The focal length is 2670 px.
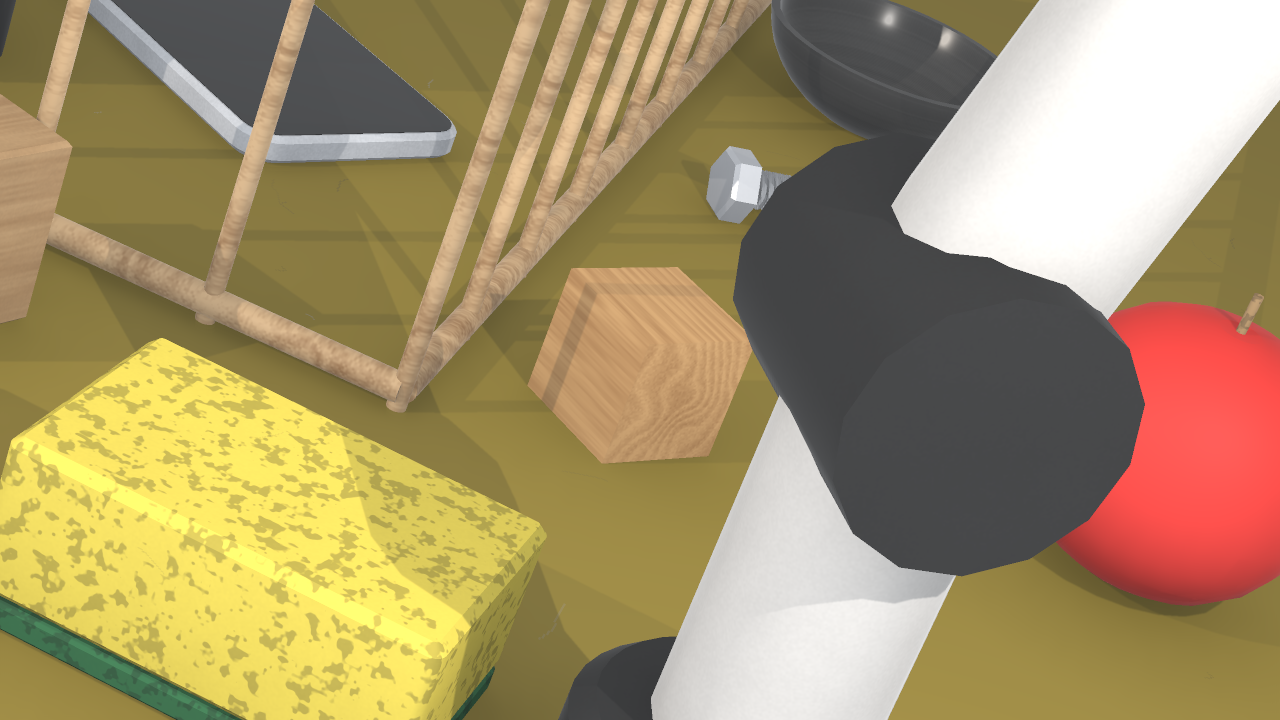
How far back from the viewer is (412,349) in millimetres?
604

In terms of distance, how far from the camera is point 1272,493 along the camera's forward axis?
0.619 metres

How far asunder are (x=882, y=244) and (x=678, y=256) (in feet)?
1.034

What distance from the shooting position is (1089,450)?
0.427 m

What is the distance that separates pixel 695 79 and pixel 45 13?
0.694 feet

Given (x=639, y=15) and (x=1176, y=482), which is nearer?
(x=1176, y=482)

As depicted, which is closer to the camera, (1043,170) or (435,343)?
(1043,170)

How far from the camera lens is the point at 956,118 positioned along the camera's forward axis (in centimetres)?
42.8

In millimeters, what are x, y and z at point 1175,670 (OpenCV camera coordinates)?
(126, 73, 632)

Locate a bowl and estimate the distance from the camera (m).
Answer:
[882,56], 0.915 m

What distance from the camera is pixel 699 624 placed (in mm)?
462

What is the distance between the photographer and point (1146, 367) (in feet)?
2.051

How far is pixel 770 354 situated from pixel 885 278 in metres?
0.032

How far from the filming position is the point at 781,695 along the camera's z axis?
453 millimetres

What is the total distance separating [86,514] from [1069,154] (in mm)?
186

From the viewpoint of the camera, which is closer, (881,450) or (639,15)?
(881,450)

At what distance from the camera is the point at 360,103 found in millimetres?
736

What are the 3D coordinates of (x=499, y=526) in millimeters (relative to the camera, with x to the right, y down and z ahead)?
(-27, 31, 505)
